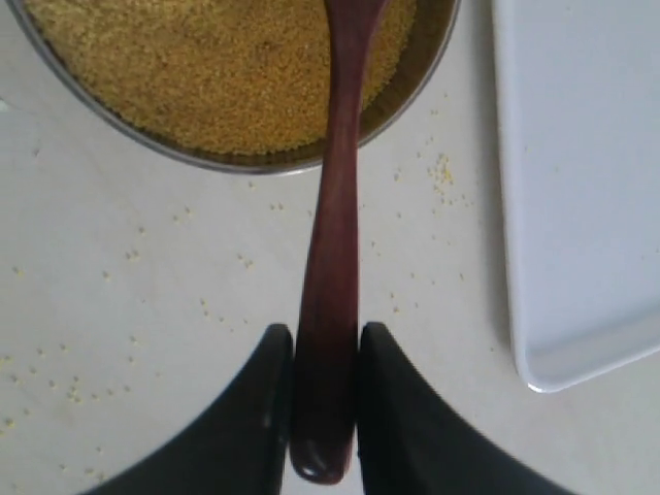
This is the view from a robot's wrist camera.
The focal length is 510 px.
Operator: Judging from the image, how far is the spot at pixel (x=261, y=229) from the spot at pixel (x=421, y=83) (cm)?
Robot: 9.7 cm
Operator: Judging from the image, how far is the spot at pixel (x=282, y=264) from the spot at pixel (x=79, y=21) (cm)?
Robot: 12.8 cm
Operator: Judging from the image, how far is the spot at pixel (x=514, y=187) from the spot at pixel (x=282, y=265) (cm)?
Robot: 13.0 cm
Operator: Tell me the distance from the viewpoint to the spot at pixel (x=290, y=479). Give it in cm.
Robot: 26.1 cm
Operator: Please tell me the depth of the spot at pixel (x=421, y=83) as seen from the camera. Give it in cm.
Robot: 17.4 cm
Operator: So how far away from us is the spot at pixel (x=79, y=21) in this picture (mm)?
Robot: 147 mm
